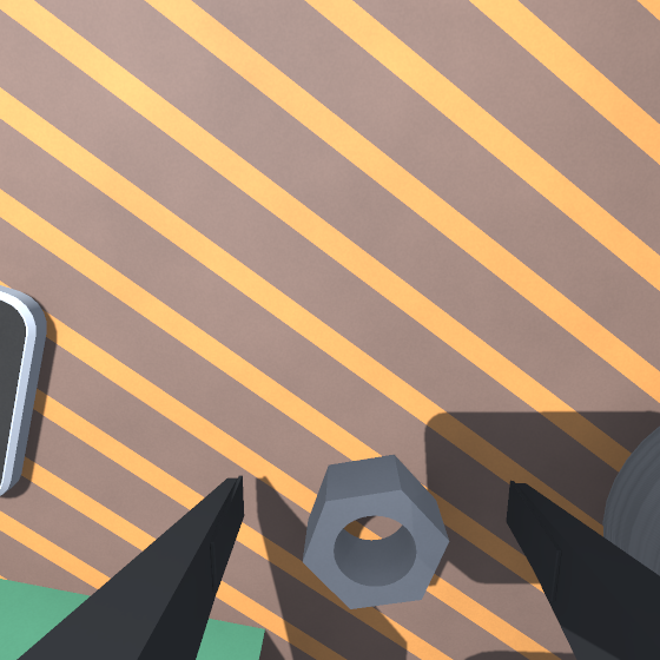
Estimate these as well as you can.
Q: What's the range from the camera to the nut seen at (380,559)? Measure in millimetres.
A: 145
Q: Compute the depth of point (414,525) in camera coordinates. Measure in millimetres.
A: 129
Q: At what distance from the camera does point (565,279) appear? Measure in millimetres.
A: 131
